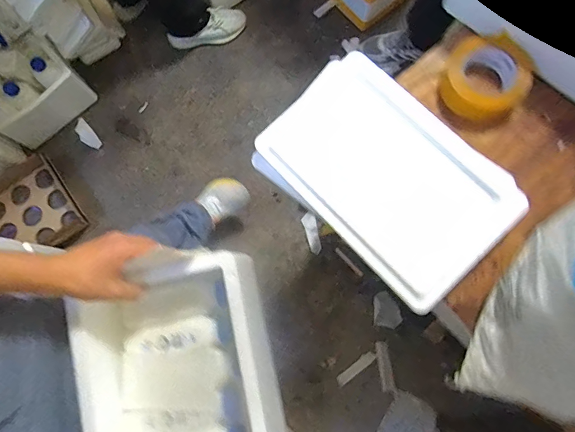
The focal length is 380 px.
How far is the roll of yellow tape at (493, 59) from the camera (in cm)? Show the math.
Edges: (440, 78), (533, 78)
Real span ≈ 14.6 cm
Span in the image = 533 − 440 = 93 px
Distance from the camera = focal length × real span ÷ span in the image = 380 × 14.6 ÷ 93 = 59.7 cm
